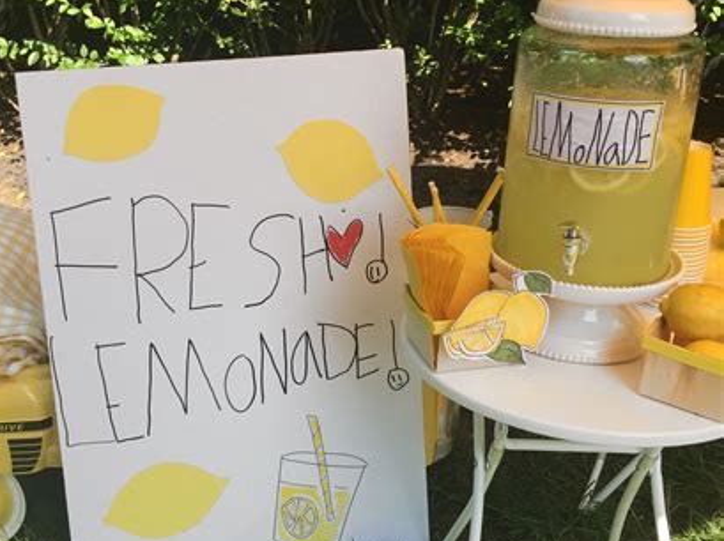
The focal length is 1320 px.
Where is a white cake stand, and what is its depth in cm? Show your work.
Location: (595, 317)
Edge pixels: (549, 320), (677, 283)
Size in the image = √((677 - 549)² + (320 - 283)²) = 133 px
Physical size ≈ 16.4 cm
Distance from the camera = focal length · physical size / size in the image = 1320 · 16.4 / 133 = 162.8 cm
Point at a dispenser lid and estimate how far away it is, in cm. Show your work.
Location: (616, 7)
Edge pixels: (539, 6), (694, 11)
Size in the image = √((694 - 539)² + (11 - 6)²) = 155 px
Physical size ≈ 17.9 cm
Distance from the camera = focal length · physical size / size in the image = 1320 · 17.9 / 155 = 152.4 cm
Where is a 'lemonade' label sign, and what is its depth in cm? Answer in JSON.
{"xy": [225, 317], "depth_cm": 188.5}
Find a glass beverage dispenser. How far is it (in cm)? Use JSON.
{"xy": [600, 133], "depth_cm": 153.2}
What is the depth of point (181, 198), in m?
1.838
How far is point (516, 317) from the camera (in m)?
1.582
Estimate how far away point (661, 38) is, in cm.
152.7
